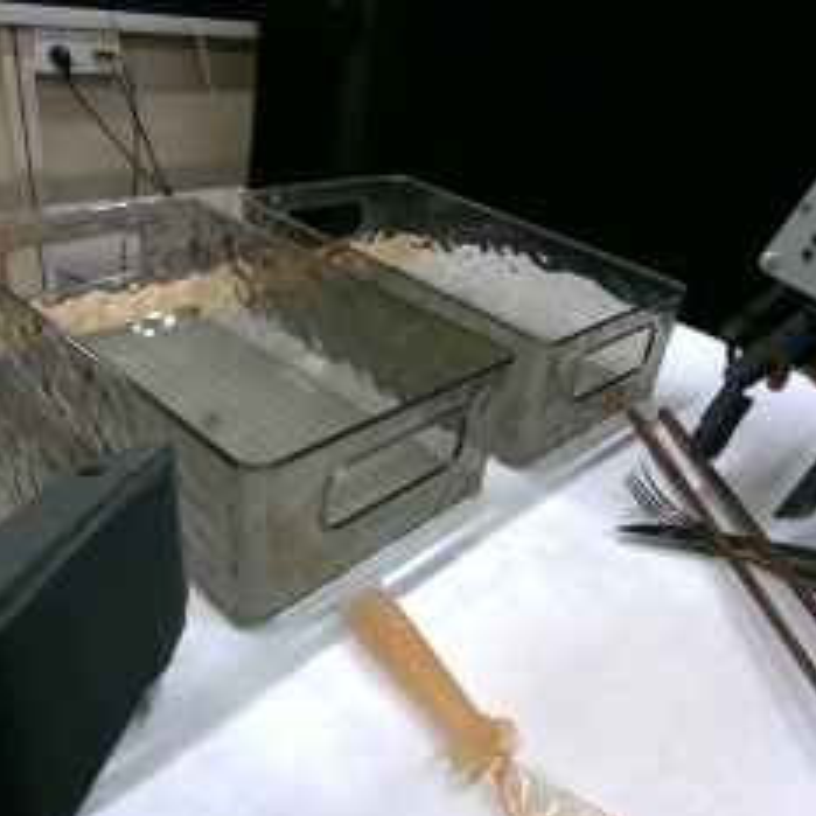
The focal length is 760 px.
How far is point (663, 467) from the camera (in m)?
0.425
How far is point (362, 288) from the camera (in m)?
0.401
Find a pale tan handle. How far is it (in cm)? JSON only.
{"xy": [481, 733], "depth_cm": 25.3}
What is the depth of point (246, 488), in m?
0.250
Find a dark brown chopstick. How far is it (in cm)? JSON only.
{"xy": [635, 418], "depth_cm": 46.0}
